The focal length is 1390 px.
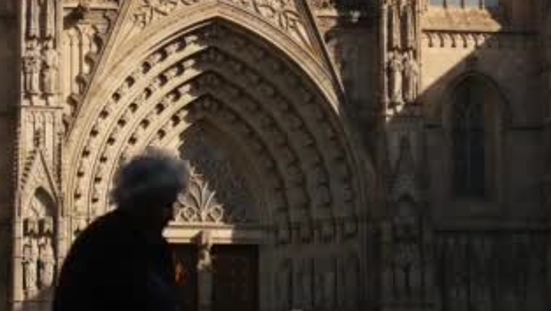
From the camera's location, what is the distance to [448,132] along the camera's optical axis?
3672cm

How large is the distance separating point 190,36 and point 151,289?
29.6 m

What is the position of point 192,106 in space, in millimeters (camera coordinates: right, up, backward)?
(-2166, 1277, -36203)

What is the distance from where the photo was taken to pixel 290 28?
117ft

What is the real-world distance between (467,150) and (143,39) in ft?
30.0

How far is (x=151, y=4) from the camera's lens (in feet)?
114

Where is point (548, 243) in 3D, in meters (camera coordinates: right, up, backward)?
(6.92, -2.23, -35.76)

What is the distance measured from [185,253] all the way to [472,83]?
348 inches

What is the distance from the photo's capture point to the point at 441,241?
3578cm

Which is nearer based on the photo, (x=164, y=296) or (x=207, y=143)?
(x=164, y=296)

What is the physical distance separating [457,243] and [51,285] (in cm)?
1051

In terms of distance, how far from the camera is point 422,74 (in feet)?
119

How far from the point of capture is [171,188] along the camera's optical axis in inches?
243

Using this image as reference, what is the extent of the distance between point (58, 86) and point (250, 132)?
5.55 metres

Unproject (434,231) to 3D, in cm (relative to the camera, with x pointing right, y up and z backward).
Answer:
(401, -191, -3550)

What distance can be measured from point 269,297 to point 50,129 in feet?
24.8

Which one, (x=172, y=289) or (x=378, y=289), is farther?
(x=378, y=289)

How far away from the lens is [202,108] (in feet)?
119

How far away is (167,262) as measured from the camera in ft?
20.3

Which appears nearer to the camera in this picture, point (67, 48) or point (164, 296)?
point (164, 296)

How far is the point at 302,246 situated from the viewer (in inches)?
1426
